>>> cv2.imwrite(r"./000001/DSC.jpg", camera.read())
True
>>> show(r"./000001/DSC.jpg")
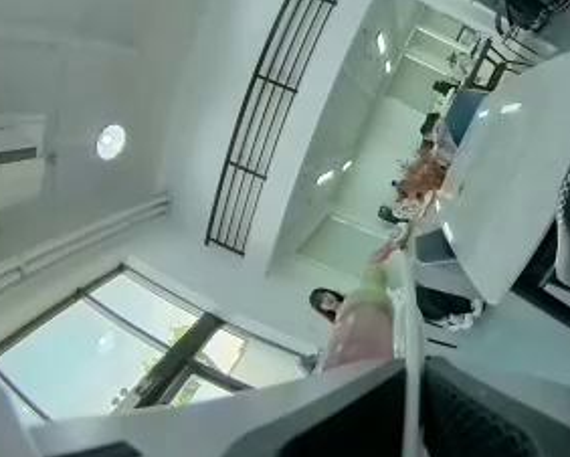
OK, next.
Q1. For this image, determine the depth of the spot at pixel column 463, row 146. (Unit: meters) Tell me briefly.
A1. It's 1.30 m away.

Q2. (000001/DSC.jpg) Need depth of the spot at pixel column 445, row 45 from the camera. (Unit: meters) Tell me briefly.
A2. Estimated at 5.41 m.

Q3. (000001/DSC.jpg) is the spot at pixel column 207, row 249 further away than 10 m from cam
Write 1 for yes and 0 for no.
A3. 0

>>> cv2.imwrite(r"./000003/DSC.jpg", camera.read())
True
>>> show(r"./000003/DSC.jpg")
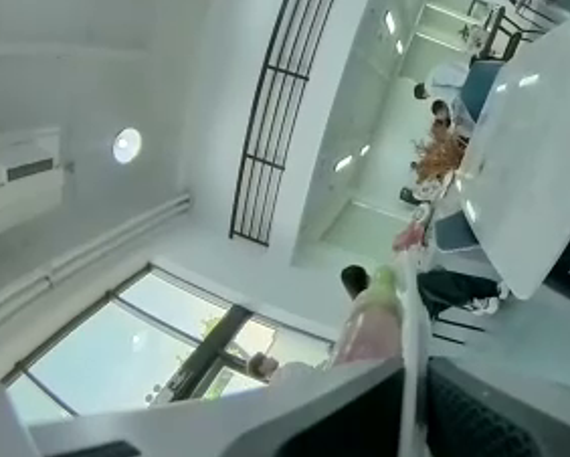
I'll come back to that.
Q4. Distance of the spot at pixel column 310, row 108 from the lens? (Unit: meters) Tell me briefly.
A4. Looks like 4.72 m.

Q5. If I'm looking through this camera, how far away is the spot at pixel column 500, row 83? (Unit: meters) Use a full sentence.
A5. The camera is 1.03 m from the spot at pixel column 500, row 83.

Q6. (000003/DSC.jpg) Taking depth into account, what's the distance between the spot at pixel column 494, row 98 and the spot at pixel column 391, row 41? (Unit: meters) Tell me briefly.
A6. That's roughly 5.24 m.

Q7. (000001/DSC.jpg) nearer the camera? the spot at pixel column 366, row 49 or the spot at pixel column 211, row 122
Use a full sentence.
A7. The closer one is the spot at pixel column 366, row 49.

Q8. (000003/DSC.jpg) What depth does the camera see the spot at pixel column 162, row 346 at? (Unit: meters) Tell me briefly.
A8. It's roughly 4.51 m from the lens.

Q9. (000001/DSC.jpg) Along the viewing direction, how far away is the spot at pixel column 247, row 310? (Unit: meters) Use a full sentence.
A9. The camera is 5.22 m from the spot at pixel column 247, row 310.

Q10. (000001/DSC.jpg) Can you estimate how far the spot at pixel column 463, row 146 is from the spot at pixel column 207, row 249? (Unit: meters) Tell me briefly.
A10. About 5.45 m, straight-line.

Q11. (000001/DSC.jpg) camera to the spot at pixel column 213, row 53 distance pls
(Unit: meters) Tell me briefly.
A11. Around 5.17 m.

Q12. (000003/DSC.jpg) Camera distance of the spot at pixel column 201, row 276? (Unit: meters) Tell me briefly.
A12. 5.50 m from the camera.

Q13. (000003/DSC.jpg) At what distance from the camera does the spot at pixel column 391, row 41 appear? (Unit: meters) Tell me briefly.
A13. I'd estimate 5.19 m.

